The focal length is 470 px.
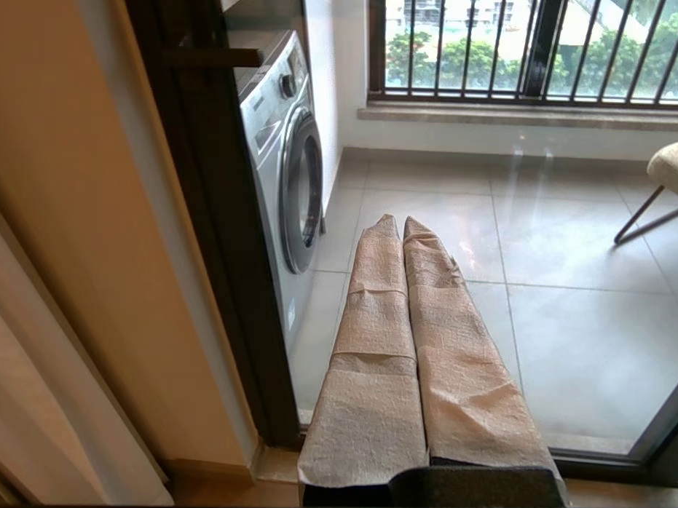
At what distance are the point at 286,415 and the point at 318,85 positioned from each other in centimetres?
110.9

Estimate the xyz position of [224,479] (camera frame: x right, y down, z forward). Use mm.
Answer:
(-291, 577, 1195)

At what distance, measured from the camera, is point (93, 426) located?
875mm

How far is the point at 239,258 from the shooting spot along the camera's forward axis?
0.844 meters

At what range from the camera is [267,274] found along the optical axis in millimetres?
866

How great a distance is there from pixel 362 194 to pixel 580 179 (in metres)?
0.974

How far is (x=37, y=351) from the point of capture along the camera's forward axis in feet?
2.440

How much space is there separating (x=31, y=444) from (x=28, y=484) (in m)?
0.095

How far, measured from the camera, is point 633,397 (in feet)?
4.397

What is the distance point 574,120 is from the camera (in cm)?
201.0

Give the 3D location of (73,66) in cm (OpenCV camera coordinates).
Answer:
(-30.7, -21.6, 56.2)

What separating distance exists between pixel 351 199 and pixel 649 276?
3.904 ft

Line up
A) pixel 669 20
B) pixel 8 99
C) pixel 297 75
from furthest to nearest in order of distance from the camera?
pixel 669 20 → pixel 297 75 → pixel 8 99

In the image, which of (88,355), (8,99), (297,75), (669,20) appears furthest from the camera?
(669,20)

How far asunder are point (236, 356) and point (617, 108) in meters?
1.958

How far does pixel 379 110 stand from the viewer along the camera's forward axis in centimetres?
213.4

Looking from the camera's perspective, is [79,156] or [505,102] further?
[505,102]

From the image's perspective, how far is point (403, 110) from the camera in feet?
6.970

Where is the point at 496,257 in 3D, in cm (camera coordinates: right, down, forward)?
(60.0, 1.8, 178.2)

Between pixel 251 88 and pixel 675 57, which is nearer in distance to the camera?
pixel 251 88

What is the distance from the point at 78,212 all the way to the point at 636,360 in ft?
5.117

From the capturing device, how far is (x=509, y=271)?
5.662 feet

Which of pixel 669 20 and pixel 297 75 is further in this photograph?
pixel 669 20
